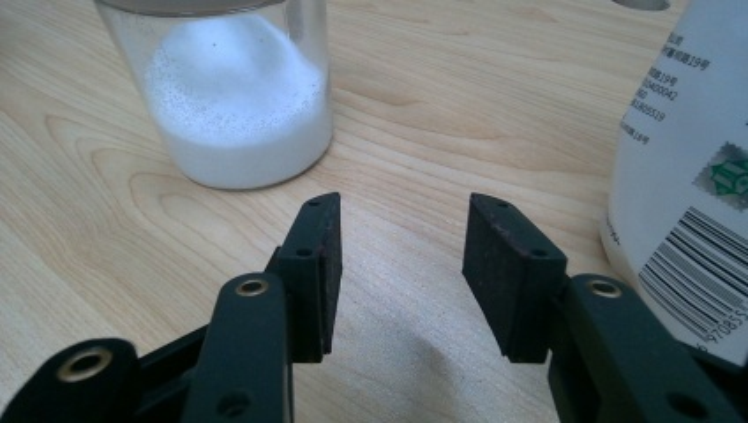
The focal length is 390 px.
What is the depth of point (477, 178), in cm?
17.6
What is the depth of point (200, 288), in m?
0.135
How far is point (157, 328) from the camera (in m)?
0.125
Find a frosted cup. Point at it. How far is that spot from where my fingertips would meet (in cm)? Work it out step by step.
Where the fingertips would meet: pixel (403, 233), depth ~ 11.2 cm
Frosted cup: pixel (226, 57), depth ~ 12.4 cm
Ahead = object depth - fingertip depth = 12.4 - 11.2 = 1.2 cm
Right of the fingertips ~ -5.6 cm
Down from the fingertips ~ -5.7 cm
Straight-line distance = sqrt(ahead**2 + right**2 + down**2) = sqrt(1.2**2 + (-5.6)**2 + (-5.7)**2) = 8.1 cm
